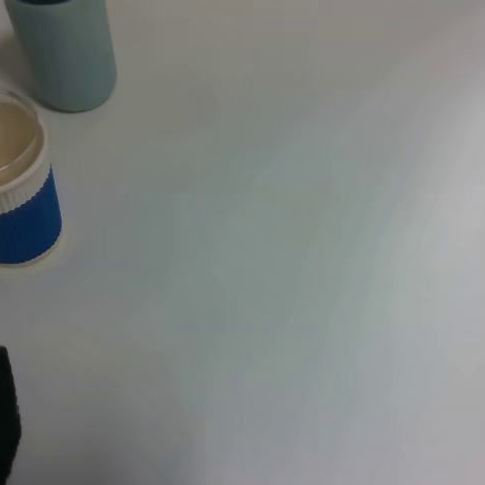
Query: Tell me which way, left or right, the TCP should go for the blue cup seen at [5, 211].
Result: Left.
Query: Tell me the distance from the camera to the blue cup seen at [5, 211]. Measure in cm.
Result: Roughly 33.1 centimeters.
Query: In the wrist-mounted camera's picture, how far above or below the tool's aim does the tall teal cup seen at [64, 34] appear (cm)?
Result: Up: 4.9 centimeters.
